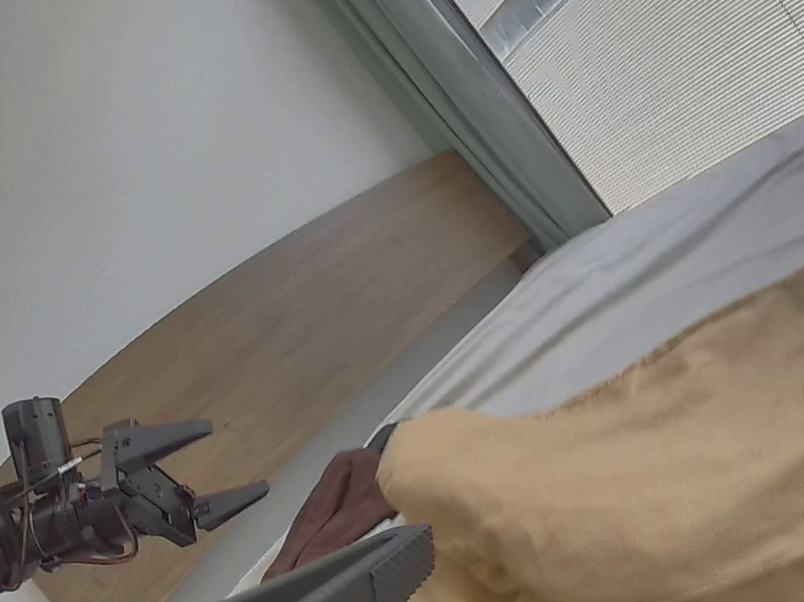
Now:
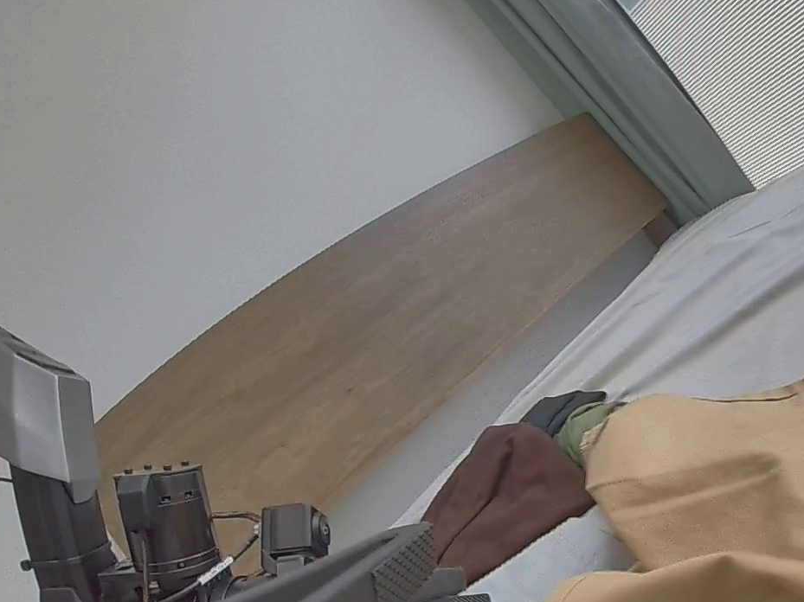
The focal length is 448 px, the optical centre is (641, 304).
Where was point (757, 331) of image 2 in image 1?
[551, 361]
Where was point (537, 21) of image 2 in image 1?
[406, 60]
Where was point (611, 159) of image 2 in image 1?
[476, 193]
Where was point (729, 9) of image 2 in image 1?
[584, 52]
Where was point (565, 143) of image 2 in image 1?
[432, 179]
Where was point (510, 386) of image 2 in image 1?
[374, 415]
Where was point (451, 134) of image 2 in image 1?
[321, 172]
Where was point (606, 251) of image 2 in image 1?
[469, 282]
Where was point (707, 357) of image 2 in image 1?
[514, 384]
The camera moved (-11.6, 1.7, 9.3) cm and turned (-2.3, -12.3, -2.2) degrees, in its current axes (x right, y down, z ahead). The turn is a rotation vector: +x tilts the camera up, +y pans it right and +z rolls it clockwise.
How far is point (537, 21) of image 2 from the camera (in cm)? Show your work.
Same point in image 1: (406, 60)
Lens distortion: too large to triangulate
Estimated depth ≈ 114.8 cm
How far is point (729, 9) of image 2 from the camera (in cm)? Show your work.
Same point in image 1: (584, 52)
Lens distortion: too large to triangulate
Estimated depth ≈ 103.2 cm
